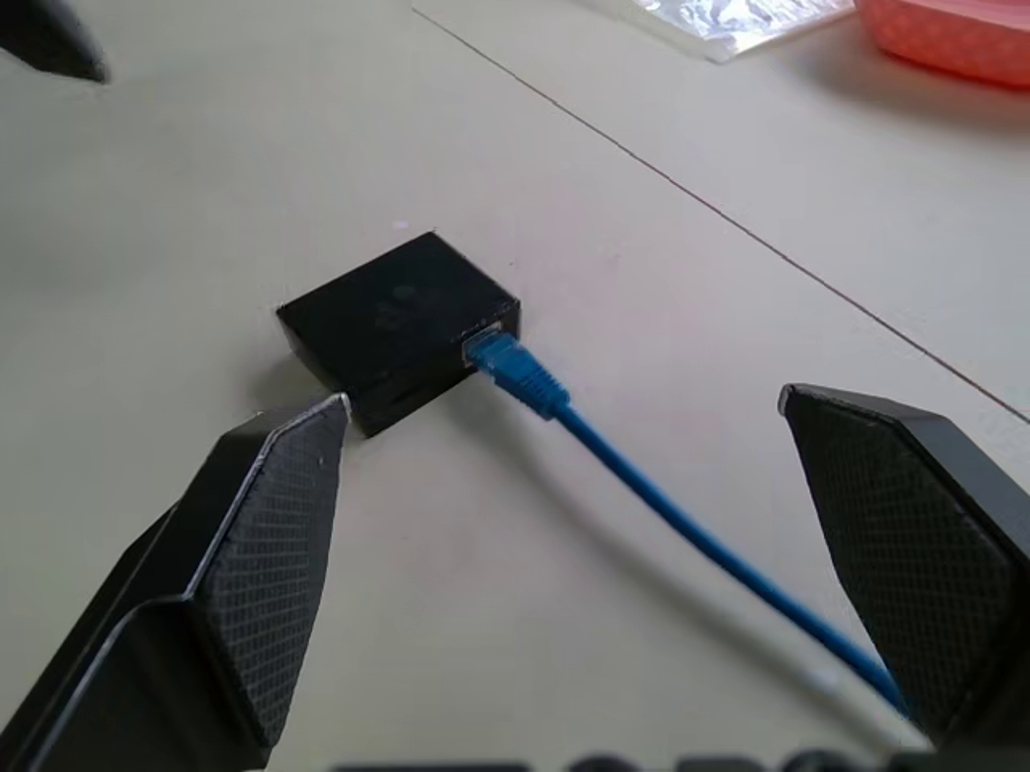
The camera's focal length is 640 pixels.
Q: Teleop here, how wide is the small black box at 380,333 so I can set the jaws?
[a] 513 mm
[b] 247 mm
[c] 119 mm
[d] 58 mm
A: [d]
Q: How far away does the small black box at 380,333 sit from the point where this was shot?
[a] 284 mm
[b] 75 mm
[c] 182 mm
[d] 117 mm
A: [c]
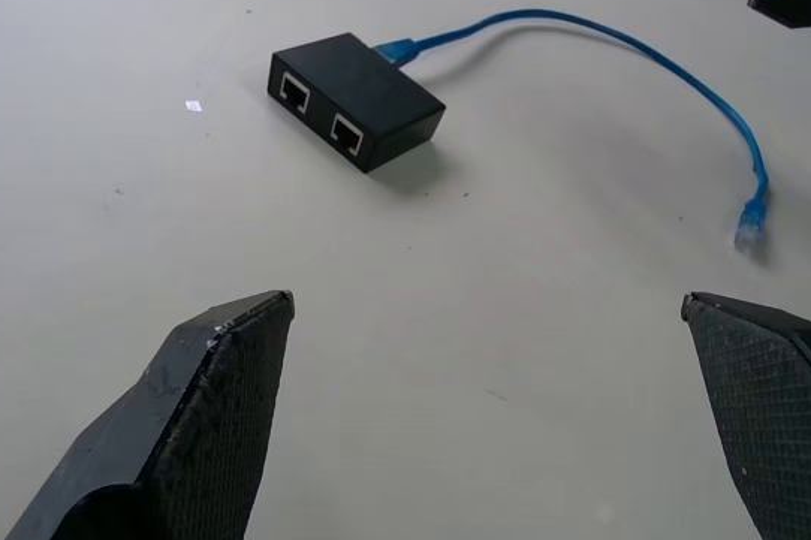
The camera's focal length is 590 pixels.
Q: How far away does the small black box at 350,96 sit from the point where this was shot?
[a] 107 mm
[b] 221 mm
[c] 454 mm
A: [b]
